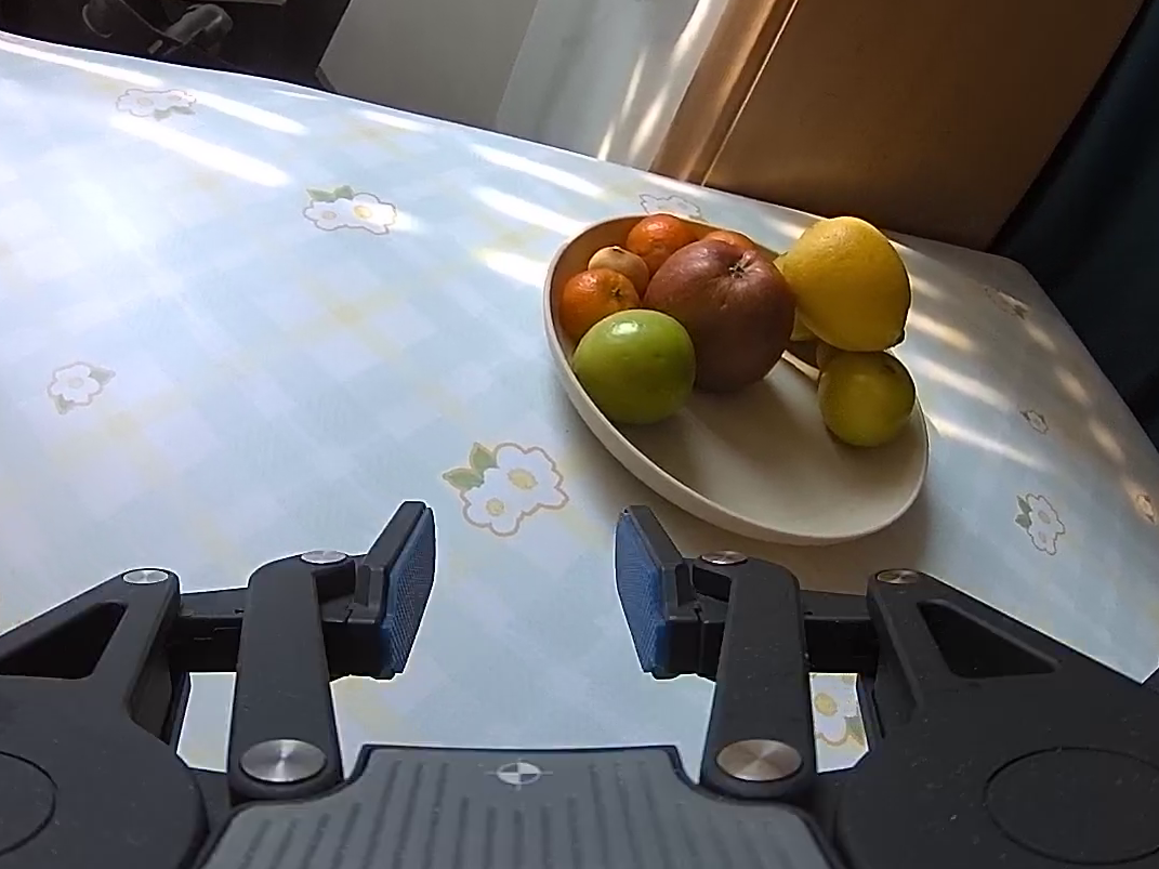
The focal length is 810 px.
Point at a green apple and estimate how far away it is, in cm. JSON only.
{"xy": [634, 363], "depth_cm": 30.6}
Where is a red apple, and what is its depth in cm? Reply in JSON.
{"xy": [731, 299], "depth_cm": 33.0}
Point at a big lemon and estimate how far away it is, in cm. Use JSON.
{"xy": [845, 275], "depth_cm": 33.4}
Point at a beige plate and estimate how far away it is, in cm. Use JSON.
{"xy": [754, 465], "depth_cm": 33.6}
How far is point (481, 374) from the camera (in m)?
0.332
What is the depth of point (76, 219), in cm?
32.1
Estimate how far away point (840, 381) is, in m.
0.355
